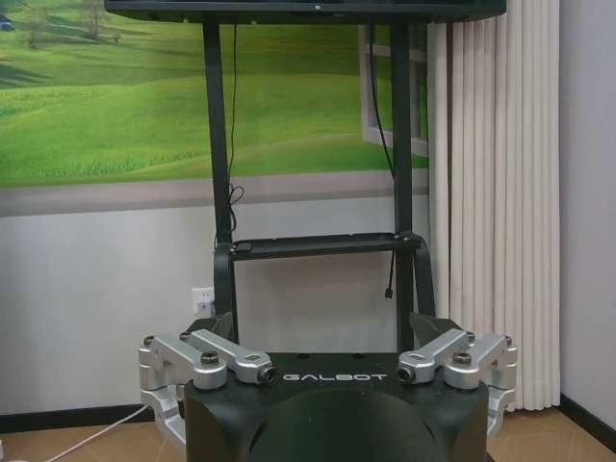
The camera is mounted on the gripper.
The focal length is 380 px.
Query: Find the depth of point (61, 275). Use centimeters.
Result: 114.1 cm
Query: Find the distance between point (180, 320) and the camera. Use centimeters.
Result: 118.5 cm
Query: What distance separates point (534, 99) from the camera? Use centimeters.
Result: 103.1 cm
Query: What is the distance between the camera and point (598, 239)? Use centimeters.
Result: 99.1 cm
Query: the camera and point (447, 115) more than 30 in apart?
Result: yes
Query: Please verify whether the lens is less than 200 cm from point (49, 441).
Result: yes
